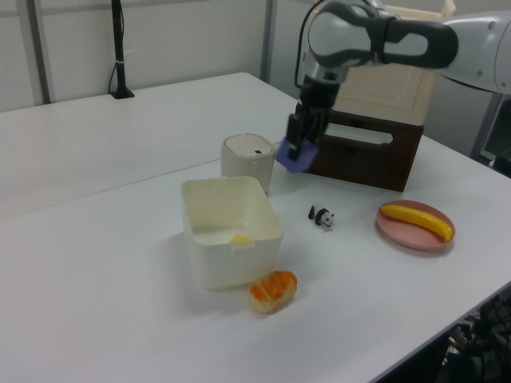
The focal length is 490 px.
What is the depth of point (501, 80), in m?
0.642
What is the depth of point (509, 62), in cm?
62.0
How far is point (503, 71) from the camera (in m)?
0.631
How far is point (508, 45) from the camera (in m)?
0.618
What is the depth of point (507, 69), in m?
0.625
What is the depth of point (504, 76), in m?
0.634
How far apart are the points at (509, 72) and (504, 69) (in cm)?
0.7
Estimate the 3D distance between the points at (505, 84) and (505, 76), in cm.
1.4
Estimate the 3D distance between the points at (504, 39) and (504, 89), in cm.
6.7
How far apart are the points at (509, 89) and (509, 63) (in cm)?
4.1
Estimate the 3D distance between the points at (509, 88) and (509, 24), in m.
0.082
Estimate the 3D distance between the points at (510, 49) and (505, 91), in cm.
6.1
